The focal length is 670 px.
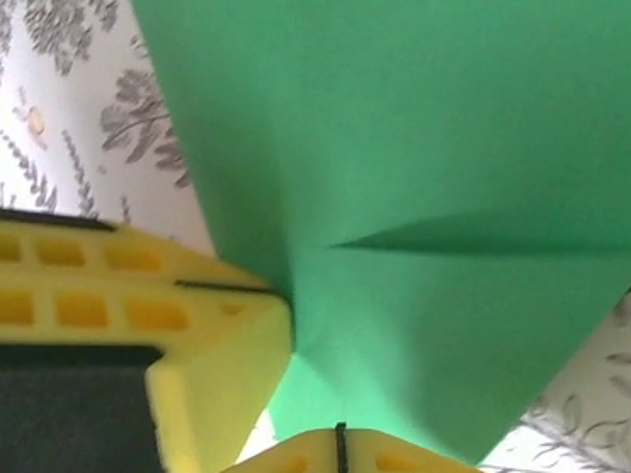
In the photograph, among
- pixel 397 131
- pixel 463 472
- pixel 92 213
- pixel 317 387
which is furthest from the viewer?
pixel 92 213

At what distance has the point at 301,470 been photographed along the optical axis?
8.1 cm

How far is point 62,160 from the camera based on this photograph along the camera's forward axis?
18.1 centimetres

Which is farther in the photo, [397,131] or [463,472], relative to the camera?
[397,131]

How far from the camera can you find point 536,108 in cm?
8.2

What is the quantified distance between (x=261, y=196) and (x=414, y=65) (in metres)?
0.044

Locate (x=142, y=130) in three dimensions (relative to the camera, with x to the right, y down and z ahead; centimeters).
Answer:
(-3.9, -2.4, 14.9)

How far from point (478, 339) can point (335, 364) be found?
3.4 cm

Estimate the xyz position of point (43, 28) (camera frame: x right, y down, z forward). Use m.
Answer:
(-0.068, -0.052, 0.165)

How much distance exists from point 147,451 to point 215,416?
12 mm

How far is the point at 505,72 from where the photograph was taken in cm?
8.4

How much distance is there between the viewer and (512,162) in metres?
0.087

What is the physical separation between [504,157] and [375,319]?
0.038 meters

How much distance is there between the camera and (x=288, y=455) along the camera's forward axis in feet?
0.271

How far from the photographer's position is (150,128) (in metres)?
0.146

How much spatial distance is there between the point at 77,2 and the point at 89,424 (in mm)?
101

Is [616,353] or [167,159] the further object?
[167,159]

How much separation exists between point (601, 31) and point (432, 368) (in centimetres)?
5.7

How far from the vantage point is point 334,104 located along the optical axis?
0.106 meters

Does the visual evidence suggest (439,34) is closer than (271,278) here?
Yes

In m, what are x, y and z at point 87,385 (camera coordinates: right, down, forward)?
(-0.031, 0.020, 0.091)

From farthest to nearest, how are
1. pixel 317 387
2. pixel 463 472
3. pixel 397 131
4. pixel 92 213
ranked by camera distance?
pixel 92 213, pixel 317 387, pixel 397 131, pixel 463 472

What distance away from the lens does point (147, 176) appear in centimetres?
15.3
